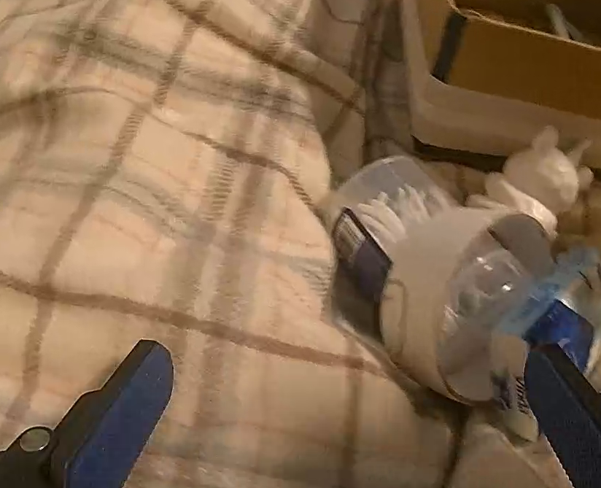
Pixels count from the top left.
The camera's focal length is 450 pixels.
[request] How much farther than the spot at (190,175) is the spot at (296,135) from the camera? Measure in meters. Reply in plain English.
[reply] I'd say 0.042 m.
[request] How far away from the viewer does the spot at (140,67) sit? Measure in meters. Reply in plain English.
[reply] Looks like 0.196 m.
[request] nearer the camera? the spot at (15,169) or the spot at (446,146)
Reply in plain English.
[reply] Going with the spot at (15,169).
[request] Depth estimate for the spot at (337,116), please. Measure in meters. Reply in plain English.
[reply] 0.254 m.
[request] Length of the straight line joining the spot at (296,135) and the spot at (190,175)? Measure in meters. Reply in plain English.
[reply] Around 0.064 m, point to point.
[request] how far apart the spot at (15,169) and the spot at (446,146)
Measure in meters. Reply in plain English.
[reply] Roughly 0.223 m in a straight line.
